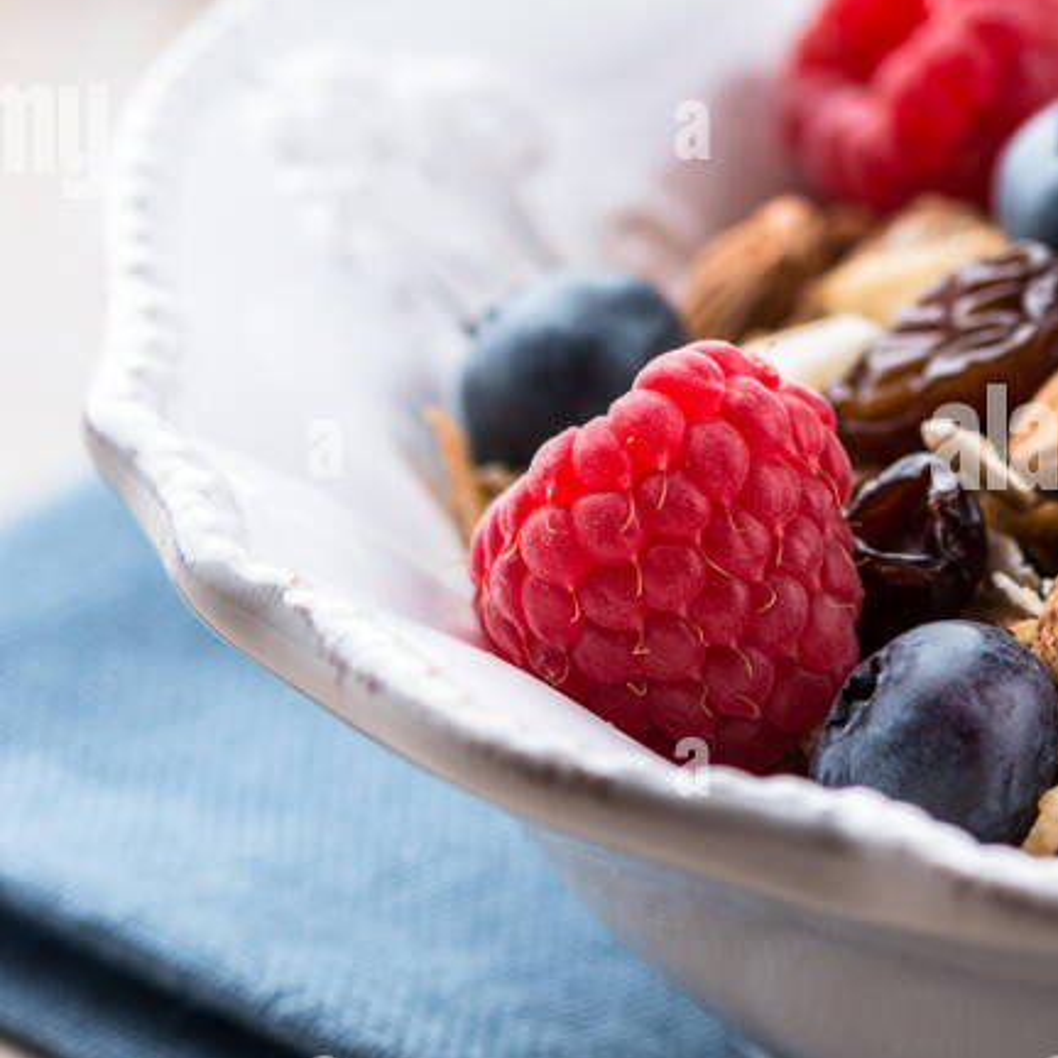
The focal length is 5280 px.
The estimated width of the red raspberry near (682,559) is 2.0 centimetres.
